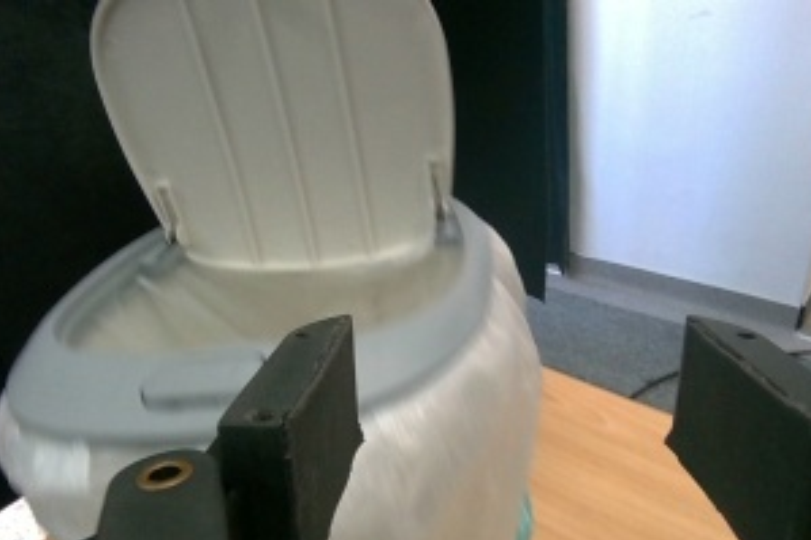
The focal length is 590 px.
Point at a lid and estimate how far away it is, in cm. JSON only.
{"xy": [278, 99], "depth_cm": 28.7}
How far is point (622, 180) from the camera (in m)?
1.779
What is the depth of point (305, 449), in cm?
7.5
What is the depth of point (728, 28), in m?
1.425
